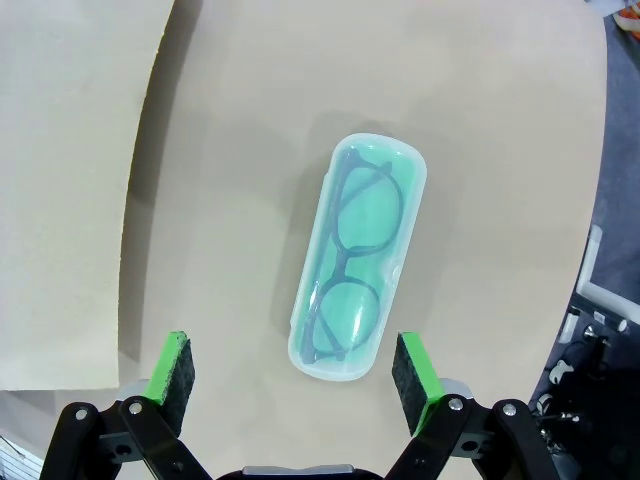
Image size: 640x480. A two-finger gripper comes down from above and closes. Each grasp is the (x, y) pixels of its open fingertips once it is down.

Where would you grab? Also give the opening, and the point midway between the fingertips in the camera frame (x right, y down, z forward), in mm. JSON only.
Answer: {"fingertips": [[291, 244], [413, 272]], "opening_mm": 86, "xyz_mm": [23, 8, 242]}

